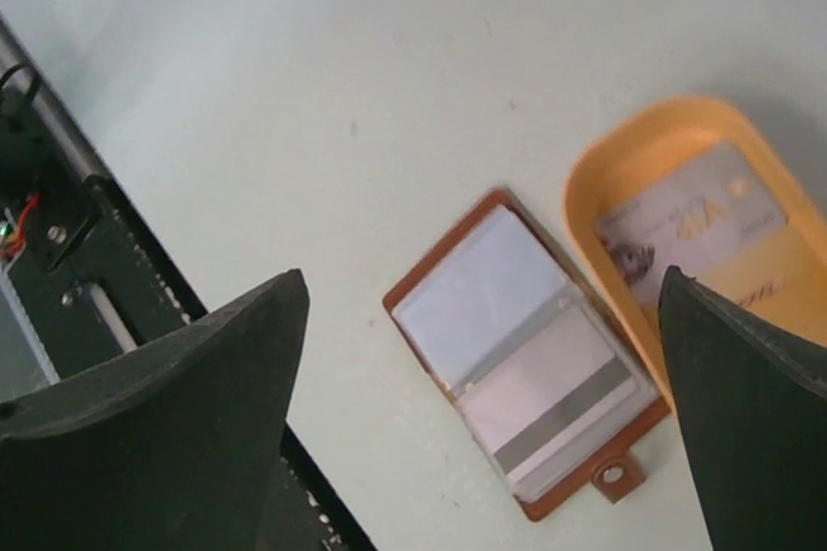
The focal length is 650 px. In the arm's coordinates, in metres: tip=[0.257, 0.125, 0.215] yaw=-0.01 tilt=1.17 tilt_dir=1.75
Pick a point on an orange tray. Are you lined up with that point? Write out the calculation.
Orange tray: at (683, 125)
Spot straight below the gripper: (634, 329)
Gap right in the picture: about 0.028 m
Gap up in the picture: about 0.108 m
Picture right, in the arm's axes = (cos(yaw), sin(yaw)) = (cos(-0.01), sin(-0.01)) = (1.000, -0.010)
Picture up, in the arm's axes = (-sin(yaw), cos(yaw)) = (0.010, 1.000)
Move = gap right * picture right + gap up * picture up = 0.028 * (1.000, -0.010) + 0.108 * (0.010, 1.000) = (0.029, 0.108) m
New position = tip + move = (0.257, 0.125) + (0.029, 0.108) = (0.286, 0.233) m
Length of the move = sqrt(0.029^2 + 0.108^2) = 0.112 m
Lined up (within 0.02 m)? 0.112 >= 0.02, so no
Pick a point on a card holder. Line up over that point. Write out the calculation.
Card holder: at (502, 318)
Spot straight below the gripper: (634, 329)
Gap right in the picture: about -0.077 m
Gap up in the picture: about 0.009 m
Picture right, in the arm's axes = (cos(yaw), sin(yaw)) = (cos(-0.01), sin(-0.01)) = (1.000, -0.010)
Picture up, in the arm's axes = (-sin(yaw), cos(yaw)) = (0.010, 1.000)
Move = gap right * picture right + gap up * picture up = -0.077 * (1.000, -0.010) + 0.009 * (0.010, 1.000) = (-0.077, 0.010) m
New position = tip + move = (0.257, 0.125) + (-0.077, 0.010) = (0.180, 0.135) m
Length of the move = sqrt((-0.077)^2 + 0.010^2) = 0.078 m
Already lined up (within 0.02 m)? 0.078 >= 0.02, so no
